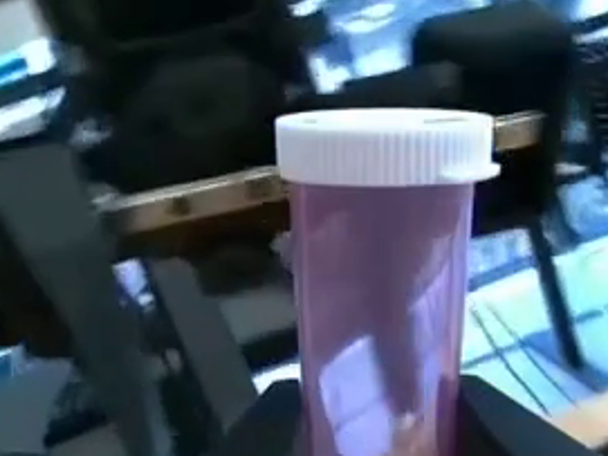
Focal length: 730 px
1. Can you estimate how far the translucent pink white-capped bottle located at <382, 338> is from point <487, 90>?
The Euclidean distance from point <487, 90> to the translucent pink white-capped bottle located at <382, 338> measures 11.6 centimeters.
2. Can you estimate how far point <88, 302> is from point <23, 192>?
The Euclidean distance from point <23, 192> to point <88, 302> measures 3.0 centimeters.
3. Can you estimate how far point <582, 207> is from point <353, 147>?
The Euclidean distance from point <353, 147> to point <582, 207> measures 367.5 centimeters.
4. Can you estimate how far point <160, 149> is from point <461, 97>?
The Euclidean distance from point <461, 97> to point <160, 149> measures 7.7 centimeters.
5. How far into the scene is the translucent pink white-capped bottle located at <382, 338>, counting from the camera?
From the lens, the translucent pink white-capped bottle located at <382, 338> is about 9.1 centimeters away.
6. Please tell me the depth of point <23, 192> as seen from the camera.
Point <23, 192> sits 15.9 centimeters from the camera.
